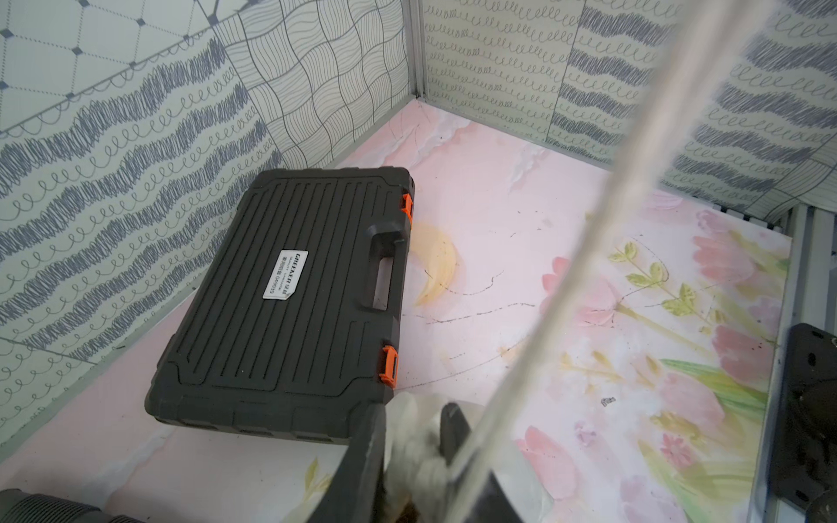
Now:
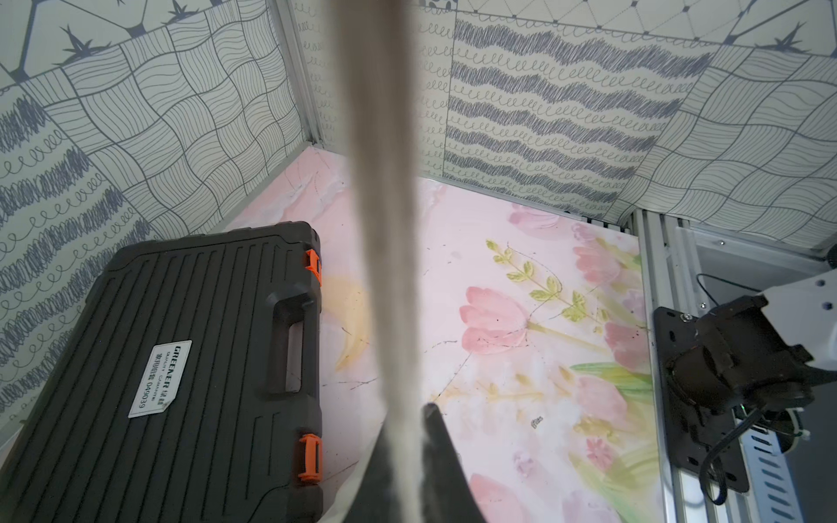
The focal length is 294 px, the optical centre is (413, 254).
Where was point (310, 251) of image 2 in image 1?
[406, 195]
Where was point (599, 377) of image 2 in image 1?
[695, 378]
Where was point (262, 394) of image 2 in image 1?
[357, 305]
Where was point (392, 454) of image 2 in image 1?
on the gripper
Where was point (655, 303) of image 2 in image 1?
[797, 319]
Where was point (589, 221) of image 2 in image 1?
[723, 210]
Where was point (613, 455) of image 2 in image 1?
[693, 458]
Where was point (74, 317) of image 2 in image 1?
[228, 220]
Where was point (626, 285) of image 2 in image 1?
[758, 290]
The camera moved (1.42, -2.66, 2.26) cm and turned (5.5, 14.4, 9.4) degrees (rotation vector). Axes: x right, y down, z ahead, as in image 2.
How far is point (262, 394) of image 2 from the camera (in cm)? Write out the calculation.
Match in image 1: (357, 305)
Lens distortion: small, but non-square pixels can throw off triangulation
Depth ≈ 30.0 cm
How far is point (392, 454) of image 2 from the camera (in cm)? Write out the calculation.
Match in image 1: it moves with the camera, so can't triangulate
Depth ≈ 7.2 cm
